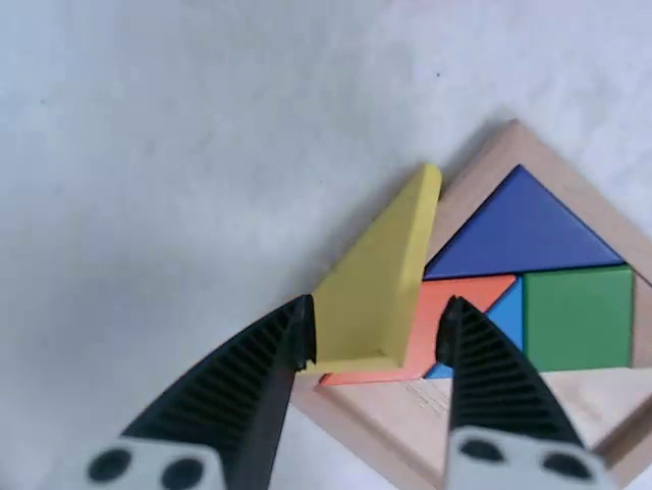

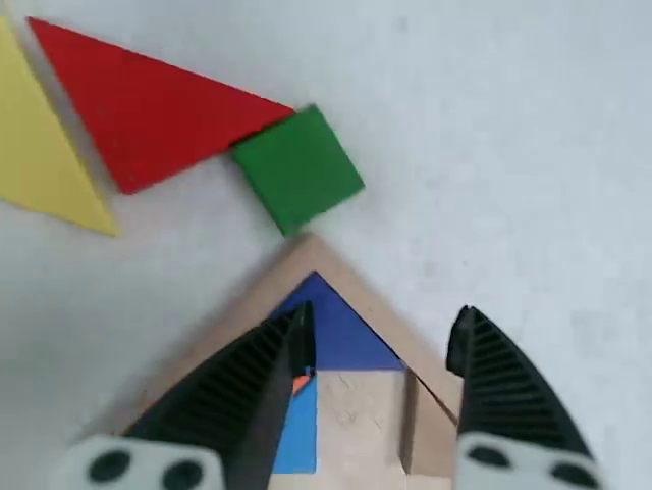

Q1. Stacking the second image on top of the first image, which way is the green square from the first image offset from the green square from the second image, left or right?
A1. Right

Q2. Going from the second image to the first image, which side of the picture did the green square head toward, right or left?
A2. Right

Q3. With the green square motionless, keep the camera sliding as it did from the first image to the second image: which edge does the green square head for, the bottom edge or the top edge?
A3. The top edge

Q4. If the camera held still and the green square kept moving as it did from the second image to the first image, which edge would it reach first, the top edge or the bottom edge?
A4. The bottom edge

